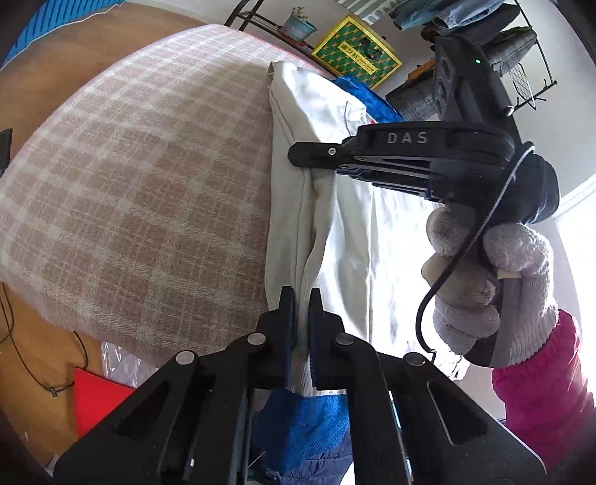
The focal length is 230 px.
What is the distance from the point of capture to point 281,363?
69 mm

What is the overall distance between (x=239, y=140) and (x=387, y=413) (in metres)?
0.253

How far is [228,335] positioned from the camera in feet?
0.479

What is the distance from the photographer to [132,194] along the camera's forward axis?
14.5cm

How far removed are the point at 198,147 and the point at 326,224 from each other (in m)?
0.146

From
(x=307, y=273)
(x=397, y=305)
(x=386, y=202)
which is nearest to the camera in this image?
(x=307, y=273)

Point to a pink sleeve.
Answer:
[540,392]

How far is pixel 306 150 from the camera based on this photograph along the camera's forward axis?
0.174 m

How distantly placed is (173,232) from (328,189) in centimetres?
12.2

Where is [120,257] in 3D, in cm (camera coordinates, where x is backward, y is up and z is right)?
(-12.5, -1.4, -12.4)

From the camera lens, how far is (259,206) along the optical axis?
205mm

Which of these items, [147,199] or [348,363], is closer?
[348,363]

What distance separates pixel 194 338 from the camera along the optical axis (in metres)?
0.134

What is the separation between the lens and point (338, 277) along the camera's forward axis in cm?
19.6

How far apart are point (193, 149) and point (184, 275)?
12.2 cm

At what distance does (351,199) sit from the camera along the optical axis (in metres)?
0.236

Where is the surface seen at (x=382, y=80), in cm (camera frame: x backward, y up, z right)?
(-86.7, 75.8, 40.6)
